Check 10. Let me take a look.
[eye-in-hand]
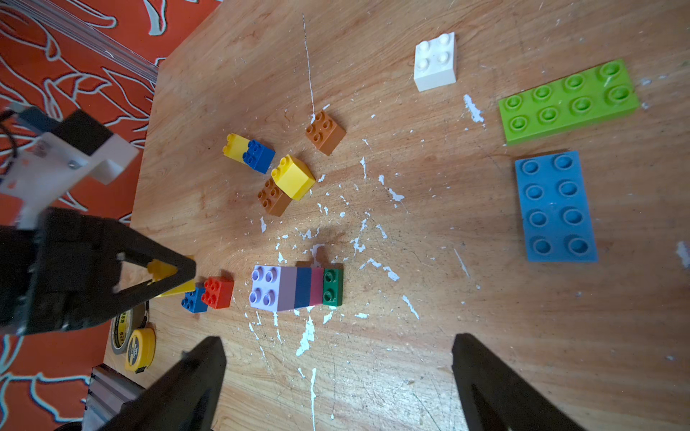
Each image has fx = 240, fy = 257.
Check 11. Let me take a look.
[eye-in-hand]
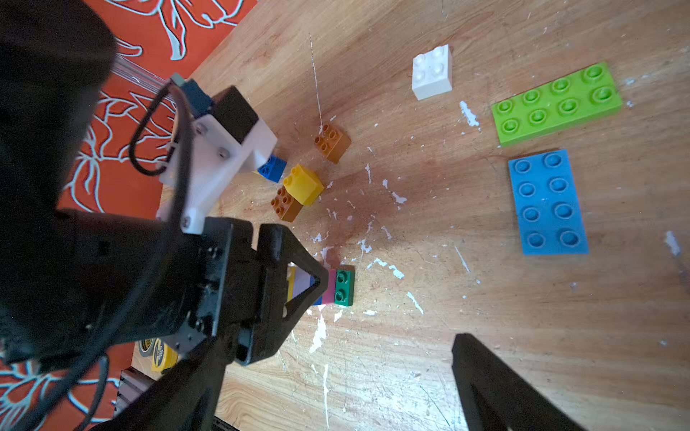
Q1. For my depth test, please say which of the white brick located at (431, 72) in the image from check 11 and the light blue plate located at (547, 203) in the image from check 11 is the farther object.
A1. the white brick

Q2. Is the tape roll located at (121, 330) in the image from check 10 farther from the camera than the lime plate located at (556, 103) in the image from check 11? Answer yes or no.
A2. yes

